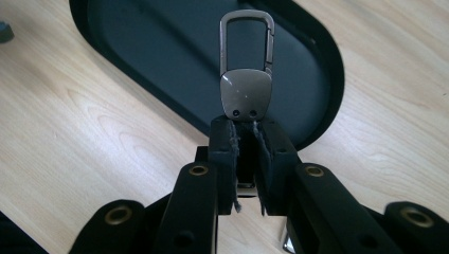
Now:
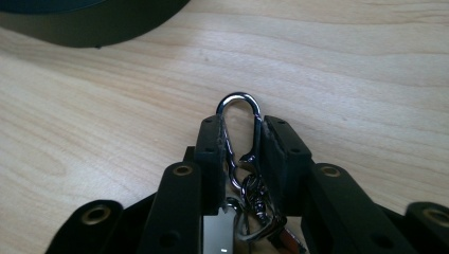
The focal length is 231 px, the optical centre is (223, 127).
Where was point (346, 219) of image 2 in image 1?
on the gripper
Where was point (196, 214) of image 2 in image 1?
on the gripper
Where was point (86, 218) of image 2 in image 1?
on the gripper
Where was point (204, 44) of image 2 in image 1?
hidden
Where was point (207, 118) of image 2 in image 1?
on the gripper
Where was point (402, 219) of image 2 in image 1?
on the gripper
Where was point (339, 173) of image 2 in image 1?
on the gripper
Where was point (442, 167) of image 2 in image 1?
out of view
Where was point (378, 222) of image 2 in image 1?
on the gripper
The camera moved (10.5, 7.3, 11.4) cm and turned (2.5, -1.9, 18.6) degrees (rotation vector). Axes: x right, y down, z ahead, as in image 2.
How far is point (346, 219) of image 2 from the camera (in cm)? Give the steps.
Same point in image 1: it moves with the camera, so can't triangulate
Depth by eye ≈ 5.3 cm
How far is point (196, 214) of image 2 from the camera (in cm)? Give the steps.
Same point in image 1: it moves with the camera, so can't triangulate
Depth by eye ≈ 5.6 cm
